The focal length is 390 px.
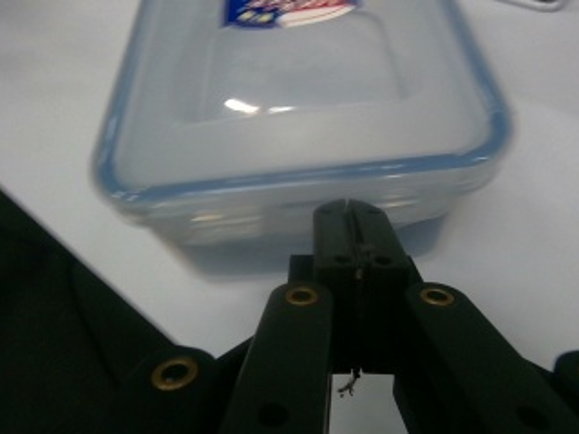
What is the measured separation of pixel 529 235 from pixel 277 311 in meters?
0.139

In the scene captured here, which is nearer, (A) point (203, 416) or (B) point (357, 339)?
(A) point (203, 416)

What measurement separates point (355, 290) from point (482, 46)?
216 mm

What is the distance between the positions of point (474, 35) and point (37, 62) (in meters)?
0.285

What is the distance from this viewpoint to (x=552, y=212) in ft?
0.542

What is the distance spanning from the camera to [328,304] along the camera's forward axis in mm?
69

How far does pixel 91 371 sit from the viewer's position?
0.153 metres

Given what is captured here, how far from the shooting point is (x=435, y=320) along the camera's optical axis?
0.209 ft

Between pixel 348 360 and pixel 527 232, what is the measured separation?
0.126m

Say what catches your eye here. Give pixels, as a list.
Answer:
- container (304,109)

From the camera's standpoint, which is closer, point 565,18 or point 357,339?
point 357,339

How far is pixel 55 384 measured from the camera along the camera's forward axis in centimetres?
15.1

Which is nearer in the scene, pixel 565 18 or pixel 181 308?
pixel 181 308

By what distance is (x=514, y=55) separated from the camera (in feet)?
0.722

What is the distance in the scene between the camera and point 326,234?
0.089 m

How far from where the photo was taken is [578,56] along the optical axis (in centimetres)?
21.3

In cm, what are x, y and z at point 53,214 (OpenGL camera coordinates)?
(-11.7, 0.1, -20.0)

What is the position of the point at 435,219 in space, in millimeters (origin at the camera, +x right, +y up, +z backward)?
(65, -1, -171)
